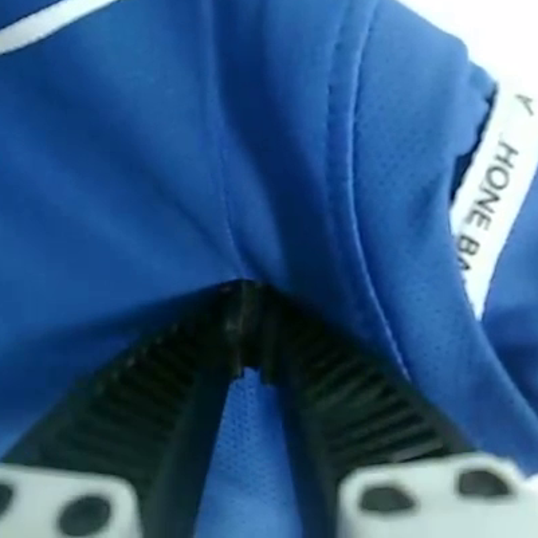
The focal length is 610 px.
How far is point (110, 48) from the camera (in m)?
0.109
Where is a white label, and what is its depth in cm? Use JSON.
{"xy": [498, 196], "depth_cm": 11.3}
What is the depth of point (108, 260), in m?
0.122
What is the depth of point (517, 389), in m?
0.121
